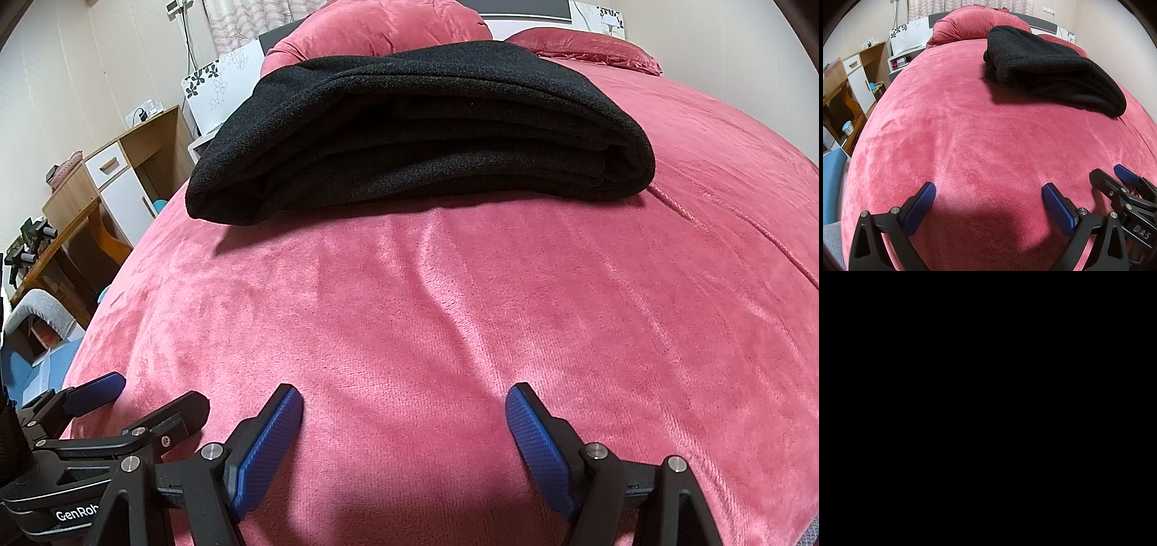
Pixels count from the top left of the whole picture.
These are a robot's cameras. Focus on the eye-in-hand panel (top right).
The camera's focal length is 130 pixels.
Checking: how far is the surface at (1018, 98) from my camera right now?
~0.199 m
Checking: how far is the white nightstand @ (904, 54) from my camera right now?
~1.023 m
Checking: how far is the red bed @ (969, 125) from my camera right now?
~0.161 m
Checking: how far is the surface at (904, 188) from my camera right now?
~0.106 m
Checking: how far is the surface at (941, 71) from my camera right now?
~0.274 m
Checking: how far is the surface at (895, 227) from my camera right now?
~0.044 m
